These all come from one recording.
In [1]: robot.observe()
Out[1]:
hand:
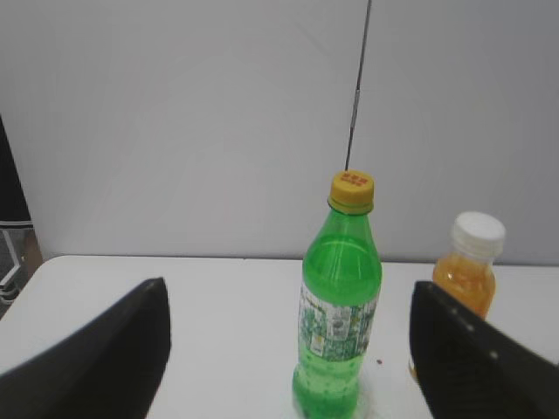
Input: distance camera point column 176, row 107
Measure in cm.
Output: 50.6
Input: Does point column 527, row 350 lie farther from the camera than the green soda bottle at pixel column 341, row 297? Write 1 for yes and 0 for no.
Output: 0
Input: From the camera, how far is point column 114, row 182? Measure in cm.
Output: 55.3
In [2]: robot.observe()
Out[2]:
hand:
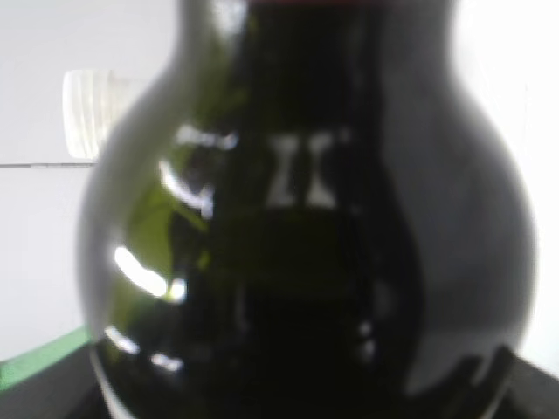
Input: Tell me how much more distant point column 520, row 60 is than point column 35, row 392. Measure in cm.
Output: 11.5
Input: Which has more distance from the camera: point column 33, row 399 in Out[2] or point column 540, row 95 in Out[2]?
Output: point column 540, row 95 in Out[2]
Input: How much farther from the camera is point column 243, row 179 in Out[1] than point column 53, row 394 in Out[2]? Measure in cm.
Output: 48.7
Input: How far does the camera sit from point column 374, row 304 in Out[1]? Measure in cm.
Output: 31.2
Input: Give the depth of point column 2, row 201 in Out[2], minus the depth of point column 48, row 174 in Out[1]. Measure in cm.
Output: -22.2
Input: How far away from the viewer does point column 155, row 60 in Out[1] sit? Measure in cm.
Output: 47.9
